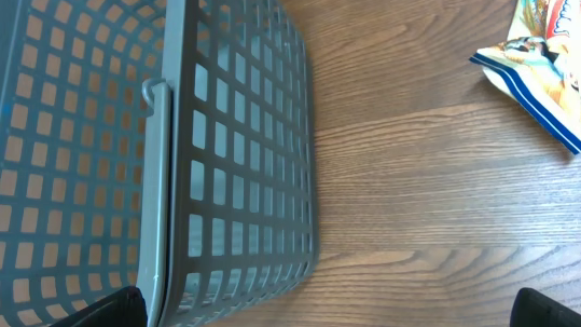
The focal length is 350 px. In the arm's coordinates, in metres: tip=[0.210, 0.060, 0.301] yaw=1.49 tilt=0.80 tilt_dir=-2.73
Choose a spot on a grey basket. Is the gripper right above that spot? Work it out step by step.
Grey basket: pixel (144, 191)
Going straight down, the gripper lands at: (448, 277)
Gap right in the picture ≈ -0.125 m
Gap up in the picture ≈ 0.049 m
Picture right, in the arm's axes = (cos(yaw), sin(yaw)) = (cos(1.49), sin(1.49)) = (0.081, 0.997)
Picture up, in the arm's axes = (-sin(yaw), cos(yaw)) = (-0.997, 0.081)
Move = gap right × picture right + gap up × picture up = -0.125 × (0.081, 0.997) + 0.049 × (-0.997, 0.081) = (-0.059, -0.121) m
Goal = tip + move = (0.210, 0.060) + (-0.059, -0.121) = (0.151, -0.061) m
Distance to move = √((-0.059)² + (-0.121)²) = 0.135 m
Lined up (within 0.02 m)? 0.135 ≥ 0.02, so no
